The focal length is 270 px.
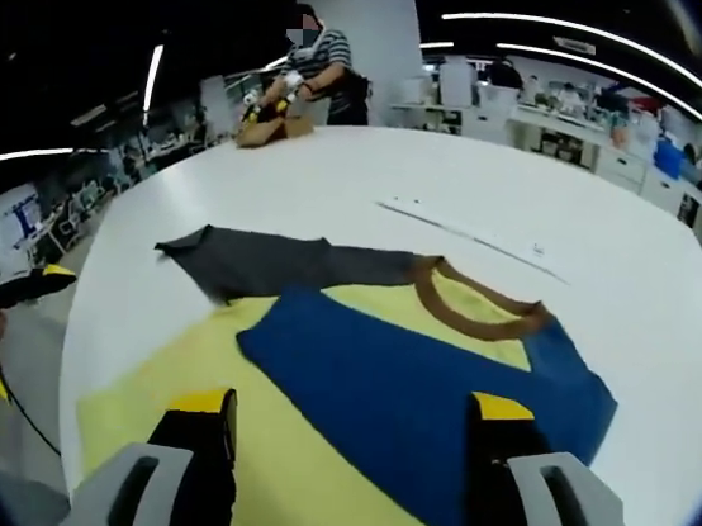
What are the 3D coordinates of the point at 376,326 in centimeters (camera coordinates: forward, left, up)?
(21.9, -2.2, -5.3)

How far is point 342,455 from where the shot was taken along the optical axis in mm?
138

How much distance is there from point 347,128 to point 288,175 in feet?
2.179

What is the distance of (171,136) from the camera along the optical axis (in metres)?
3.788

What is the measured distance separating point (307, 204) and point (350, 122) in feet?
4.007

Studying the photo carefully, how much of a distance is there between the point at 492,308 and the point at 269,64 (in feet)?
19.499

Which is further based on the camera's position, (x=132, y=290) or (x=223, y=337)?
(x=132, y=290)

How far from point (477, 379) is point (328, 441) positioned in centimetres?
11.2

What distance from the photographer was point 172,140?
12.535 ft

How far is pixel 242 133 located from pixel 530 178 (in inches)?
47.13

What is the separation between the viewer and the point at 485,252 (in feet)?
0.956

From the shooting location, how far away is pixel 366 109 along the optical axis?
1.494m

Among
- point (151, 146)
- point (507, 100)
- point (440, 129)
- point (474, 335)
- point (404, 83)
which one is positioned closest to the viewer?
point (474, 335)

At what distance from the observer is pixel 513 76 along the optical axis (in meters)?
2.891

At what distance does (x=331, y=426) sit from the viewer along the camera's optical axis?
15.5 centimetres

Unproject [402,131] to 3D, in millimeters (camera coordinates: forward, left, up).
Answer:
(961, -204, 522)

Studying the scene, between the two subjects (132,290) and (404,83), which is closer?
(132,290)

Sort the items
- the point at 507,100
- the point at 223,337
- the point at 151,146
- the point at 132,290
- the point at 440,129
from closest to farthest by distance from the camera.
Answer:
the point at 223,337 → the point at 132,290 → the point at 507,100 → the point at 440,129 → the point at 151,146

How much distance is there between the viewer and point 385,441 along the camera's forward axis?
14.2 cm

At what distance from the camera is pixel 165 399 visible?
0.172 meters

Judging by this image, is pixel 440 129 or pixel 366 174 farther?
pixel 440 129

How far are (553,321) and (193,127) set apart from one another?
555.9cm

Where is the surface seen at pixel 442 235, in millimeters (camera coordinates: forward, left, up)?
(332, -118, 36)
